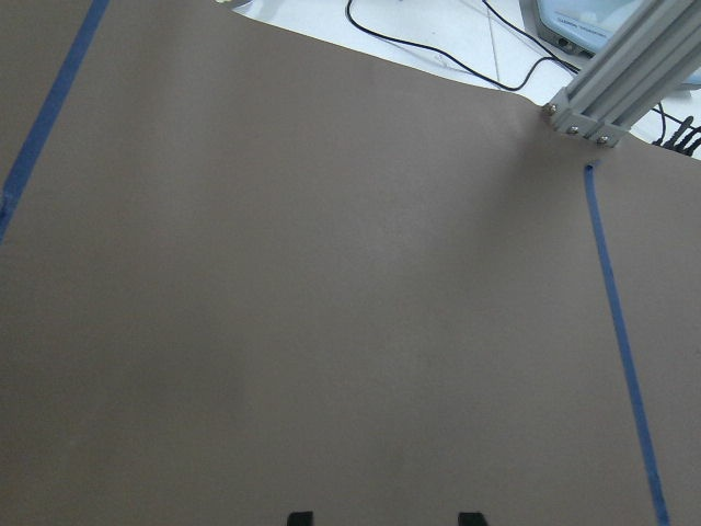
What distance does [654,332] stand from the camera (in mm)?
377

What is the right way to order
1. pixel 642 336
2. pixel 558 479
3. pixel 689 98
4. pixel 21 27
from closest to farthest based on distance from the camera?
pixel 558 479
pixel 21 27
pixel 642 336
pixel 689 98

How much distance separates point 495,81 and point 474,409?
0.474 meters

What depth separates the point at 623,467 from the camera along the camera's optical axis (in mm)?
314

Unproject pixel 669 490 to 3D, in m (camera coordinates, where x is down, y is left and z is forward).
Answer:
(0.141, -0.200, 0.317)

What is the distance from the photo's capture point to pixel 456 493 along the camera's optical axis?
27.2cm

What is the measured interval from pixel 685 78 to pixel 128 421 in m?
0.448

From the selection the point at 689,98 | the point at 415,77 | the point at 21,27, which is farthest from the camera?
the point at 689,98

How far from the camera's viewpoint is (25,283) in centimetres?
25.1

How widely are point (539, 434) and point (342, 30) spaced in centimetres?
48.4

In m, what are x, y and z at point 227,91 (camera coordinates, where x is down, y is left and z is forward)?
(-0.120, 0.085, 0.350)

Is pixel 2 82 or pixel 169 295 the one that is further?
pixel 2 82

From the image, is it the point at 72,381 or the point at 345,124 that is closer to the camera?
the point at 72,381

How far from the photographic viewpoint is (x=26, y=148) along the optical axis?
28.3 centimetres

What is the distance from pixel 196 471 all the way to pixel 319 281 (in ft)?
0.401

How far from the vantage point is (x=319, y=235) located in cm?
32.0

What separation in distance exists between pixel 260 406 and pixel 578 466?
194mm

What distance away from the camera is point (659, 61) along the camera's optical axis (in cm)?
37.9

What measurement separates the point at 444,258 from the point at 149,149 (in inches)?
7.85

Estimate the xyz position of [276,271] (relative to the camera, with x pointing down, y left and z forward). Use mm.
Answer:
(3, 44, 299)

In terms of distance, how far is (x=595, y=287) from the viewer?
0.378 metres

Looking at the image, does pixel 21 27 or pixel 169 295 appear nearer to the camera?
pixel 169 295

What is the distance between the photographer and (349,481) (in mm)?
258
